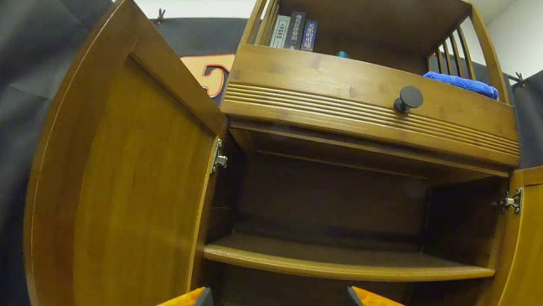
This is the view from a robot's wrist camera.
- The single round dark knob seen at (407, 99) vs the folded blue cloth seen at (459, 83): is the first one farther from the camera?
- No
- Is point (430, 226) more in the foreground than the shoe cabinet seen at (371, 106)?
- No
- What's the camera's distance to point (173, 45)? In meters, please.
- 1.030 meters
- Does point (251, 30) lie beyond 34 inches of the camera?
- No
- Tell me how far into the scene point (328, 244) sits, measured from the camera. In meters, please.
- 0.654 meters
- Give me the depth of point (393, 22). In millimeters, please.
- 704 millimeters
